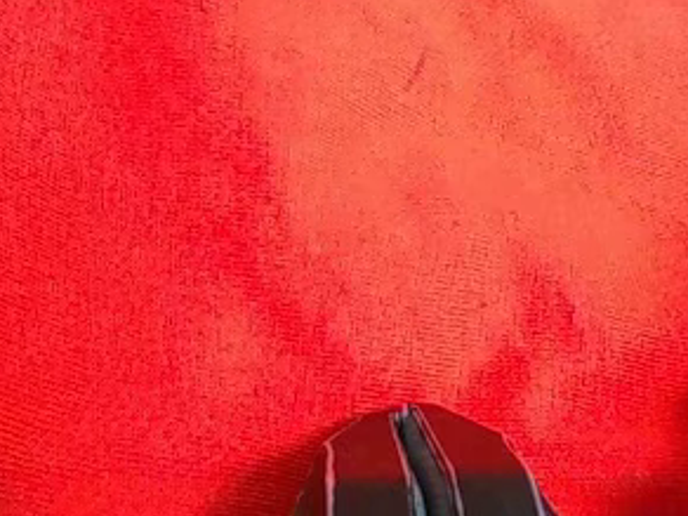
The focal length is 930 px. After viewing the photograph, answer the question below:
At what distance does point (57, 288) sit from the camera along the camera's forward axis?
0.09m

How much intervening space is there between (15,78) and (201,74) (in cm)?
1.9

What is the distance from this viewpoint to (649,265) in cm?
10.6

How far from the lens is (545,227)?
0.11 m

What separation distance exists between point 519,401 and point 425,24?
4.7cm

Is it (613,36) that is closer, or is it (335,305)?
(335,305)

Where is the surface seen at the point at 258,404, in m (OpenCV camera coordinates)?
(-0.009, 0.015, 0.092)

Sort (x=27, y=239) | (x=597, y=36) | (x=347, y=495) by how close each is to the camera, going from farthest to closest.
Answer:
(x=597, y=36), (x=27, y=239), (x=347, y=495)

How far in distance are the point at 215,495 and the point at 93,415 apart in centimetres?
1.4

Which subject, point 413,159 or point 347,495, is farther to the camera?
point 413,159

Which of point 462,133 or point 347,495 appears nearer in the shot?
point 347,495

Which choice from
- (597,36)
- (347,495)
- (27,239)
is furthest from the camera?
(597,36)

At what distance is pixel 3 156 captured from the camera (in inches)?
3.75

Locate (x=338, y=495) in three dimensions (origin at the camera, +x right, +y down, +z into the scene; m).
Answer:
(0.000, 0.019, 0.072)

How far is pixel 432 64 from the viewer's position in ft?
0.37

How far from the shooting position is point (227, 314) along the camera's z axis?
93 mm

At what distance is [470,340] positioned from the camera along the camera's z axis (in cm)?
9.8

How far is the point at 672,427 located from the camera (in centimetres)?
9.9

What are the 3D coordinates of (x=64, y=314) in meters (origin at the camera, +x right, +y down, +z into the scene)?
(-0.027, 0.006, 0.091)

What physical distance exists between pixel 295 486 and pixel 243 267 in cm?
2.3

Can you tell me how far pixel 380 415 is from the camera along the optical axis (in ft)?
0.29

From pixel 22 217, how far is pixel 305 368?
3.2cm
